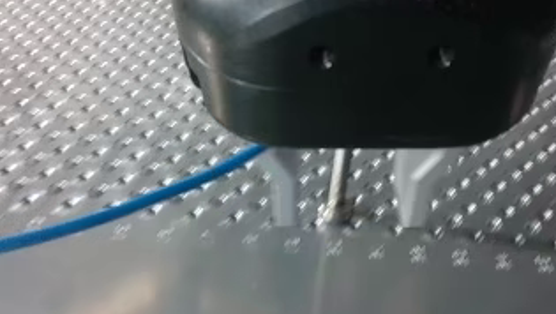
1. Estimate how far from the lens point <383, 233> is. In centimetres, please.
About 25.8 cm from the camera.
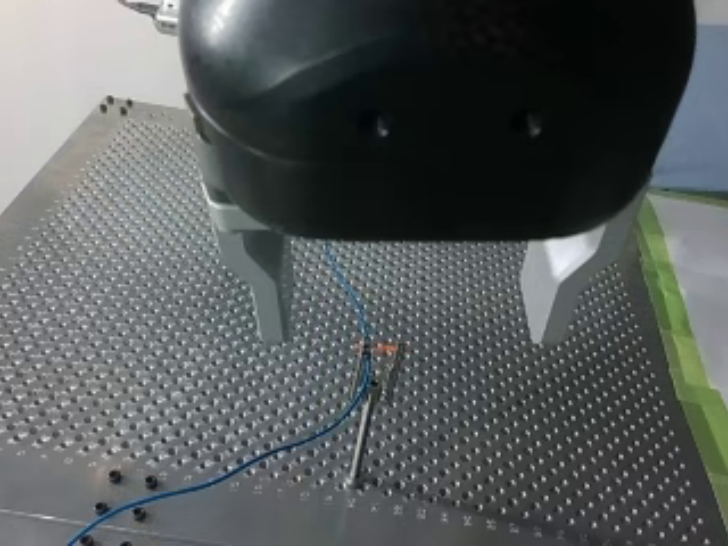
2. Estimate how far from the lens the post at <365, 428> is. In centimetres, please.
About 57.5 cm from the camera.
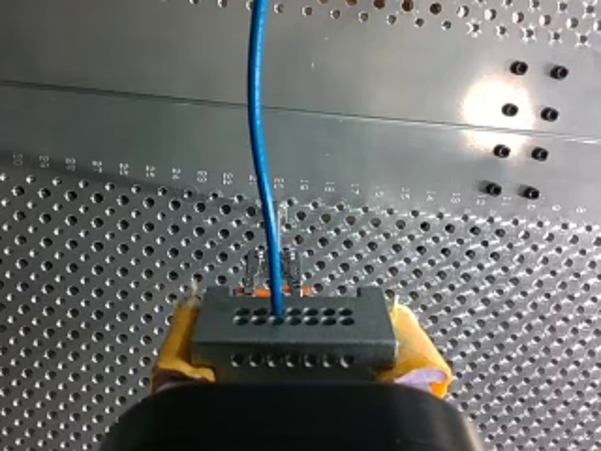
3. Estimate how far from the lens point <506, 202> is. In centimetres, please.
About 45.2 cm from the camera.
